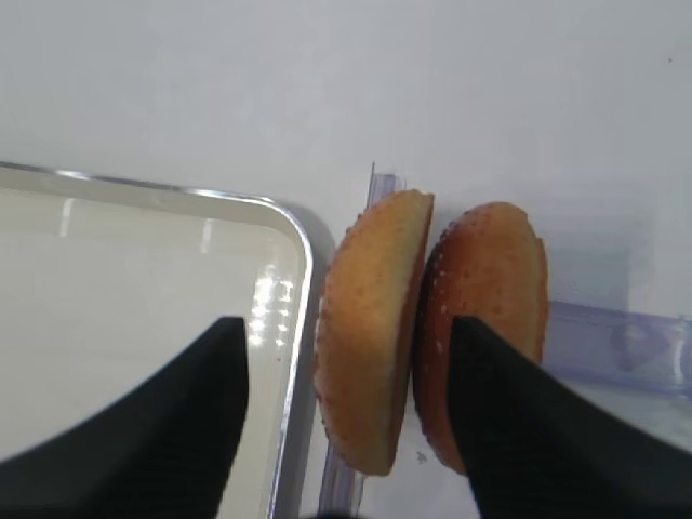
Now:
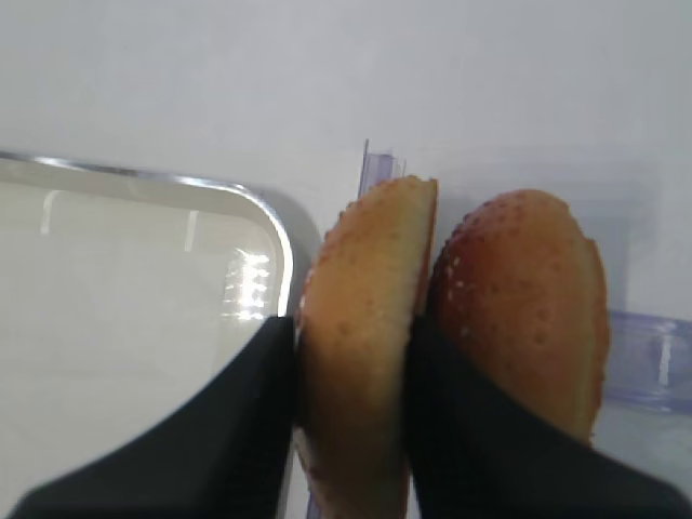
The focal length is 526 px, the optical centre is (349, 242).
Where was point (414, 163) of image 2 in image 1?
[413, 182]
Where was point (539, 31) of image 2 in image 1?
[518, 72]
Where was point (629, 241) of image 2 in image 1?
[595, 247]
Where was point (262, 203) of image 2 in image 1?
[288, 214]
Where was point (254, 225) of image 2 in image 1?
[280, 233]
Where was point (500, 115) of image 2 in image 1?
[485, 141]
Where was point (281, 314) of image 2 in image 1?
[303, 306]
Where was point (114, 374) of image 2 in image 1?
[161, 358]
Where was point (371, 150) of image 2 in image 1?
[377, 171]
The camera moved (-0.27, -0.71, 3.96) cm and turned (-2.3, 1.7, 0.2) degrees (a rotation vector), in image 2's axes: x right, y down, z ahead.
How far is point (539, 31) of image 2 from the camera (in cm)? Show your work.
Match in image 1: (518, 72)
Lens distortion: small
Without the rotation = (518, 72) rotated by (2.3, -1.7, -0.2) degrees = (503, 49)
Disparity in x = 503 - 539 = -36 px
Pixels from centre = 503 - 349 = 154 px
Depth = (focal length × move right - pixels from centre × move ahead) / disparity = (526 × (-0.27) - 154 × 3.96) / (-36) = (-142.02 - 609.84) / (-36) = -751.86 / (-36) = 20.9 cm
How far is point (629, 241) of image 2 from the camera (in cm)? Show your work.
Match in image 1: (595, 247)
Lens distortion: small
Without the rotation = (595, 247) rotated by (2.3, -1.7, -0.2) degrees = (576, 225)
Disparity in x = 576 - 629 = -53 px
Pixels from centre = 576 - 349 = 227 px
Depth = (focal length × move right - pixels from centre × move ahead) / disparity = (526 × (-0.27) - 227 × 3.96) / (-53) = (-142.02 - 898.92) / (-53) = -1040.94 / (-53) = 19.6 cm
